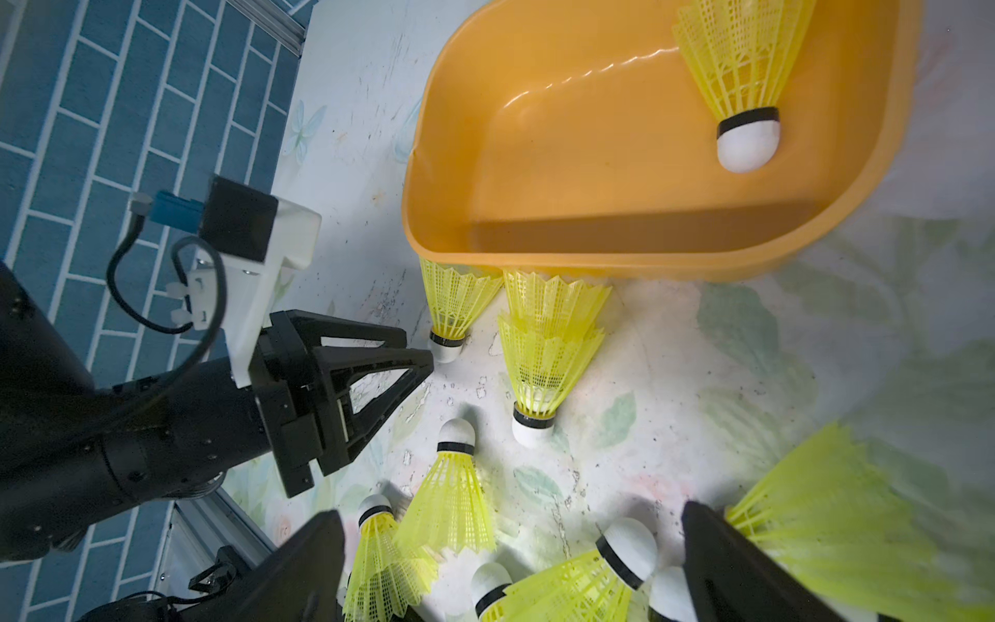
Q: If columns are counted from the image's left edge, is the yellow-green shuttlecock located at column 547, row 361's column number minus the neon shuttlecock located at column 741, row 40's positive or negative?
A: Negative.
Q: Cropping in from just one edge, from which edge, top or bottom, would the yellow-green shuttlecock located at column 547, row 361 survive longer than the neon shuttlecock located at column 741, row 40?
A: Top.
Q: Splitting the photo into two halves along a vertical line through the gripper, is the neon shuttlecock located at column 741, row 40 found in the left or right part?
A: Right.
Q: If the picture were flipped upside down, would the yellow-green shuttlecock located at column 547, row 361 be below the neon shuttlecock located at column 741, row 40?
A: No.
